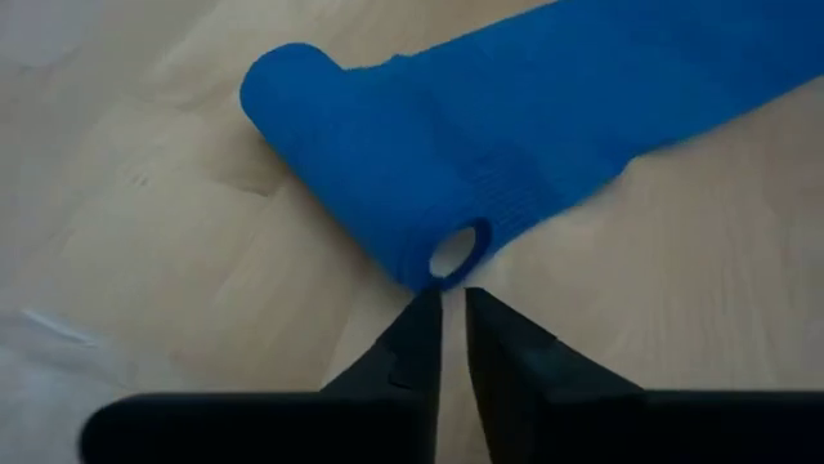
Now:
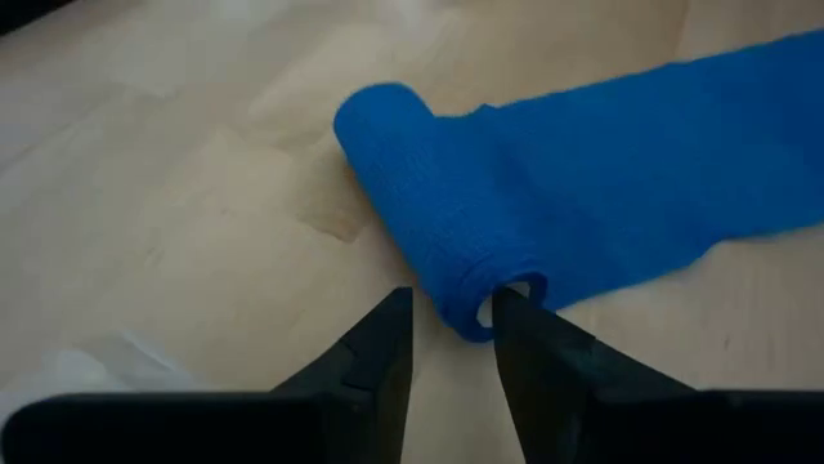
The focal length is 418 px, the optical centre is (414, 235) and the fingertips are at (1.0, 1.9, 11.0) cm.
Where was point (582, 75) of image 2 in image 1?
[491, 14]
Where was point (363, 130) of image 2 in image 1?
[274, 97]
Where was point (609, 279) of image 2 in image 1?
[539, 208]
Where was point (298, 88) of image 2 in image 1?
[199, 48]
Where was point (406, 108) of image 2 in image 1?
[315, 69]
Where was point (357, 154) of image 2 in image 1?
[269, 121]
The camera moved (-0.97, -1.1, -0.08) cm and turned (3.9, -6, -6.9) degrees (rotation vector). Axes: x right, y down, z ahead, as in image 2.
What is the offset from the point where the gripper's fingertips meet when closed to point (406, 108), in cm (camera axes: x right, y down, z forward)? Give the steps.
Same point in image 1: (315, 69)
Lens distortion: small
With the camera's turn undone = (315, 69) rotated by (-3.9, 6, 6.9) degrees = (380, 96)
Disparity in x = 380 - 406 = -26 px
Pixels from centre = 380 - 414 = -34 px
Depth = (focal length * move right - pixels from centre * move ahead) / disparity = (418 * (-0.97) - (-34) * (-0.08)) / (-26) = (-405.46 - 2.72) / (-26) = -408.18 / (-26) = 15.7 cm
Right of the camera = (x - centre x) * depth / focal length = (406 - 414) * 15.7 / 418 = -0.3 cm
Down from the camera = (y - centre y) * depth / focal length = (108 - 235) * 15.7 / 418 = -4.8 cm
From the fingertips = (right, down, depth) - fingertips = (-0.3, -4.8, 15.7) - (1.0, 1.9, 11.0) = (-1.3, -6.7, 4.7) cm
If I closed now, would that point be between the fingertips? no
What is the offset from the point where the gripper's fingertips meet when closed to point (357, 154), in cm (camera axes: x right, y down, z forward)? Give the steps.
Same point in image 1: (269, 121)
Lens distortion: small
With the camera's turn undone = (269, 121) rotated by (-3.9, 6, 6.9) degrees = (331, 141)
Disparity in x = 331 - 357 = -26 px
Pixels from centre = 331 - 414 = -83 px
Depth = (focal length * move right - pixels from centre * move ahead) / disparity = (418 * (-0.97) - (-83) * (-0.08)) / (-26) = (-405.46 - 6.64) / (-26) = -412.1 / (-26) = 15.9 cm
Right of the camera = (x - centre x) * depth / focal length = (357 - 414) * 15.9 / 418 = -2.2 cm
Down from the camera = (y - centre y) * depth / focal length = (154 - 235) * 15.9 / 418 = -3.1 cm
From the fingertips = (right, down, depth) - fingertips = (-2.2, -3.1, 15.9) - (1.0, 1.9, 11.0) = (-3.2, -5.0, 4.9) cm
If I closed now, would that point be between the fingertips? no
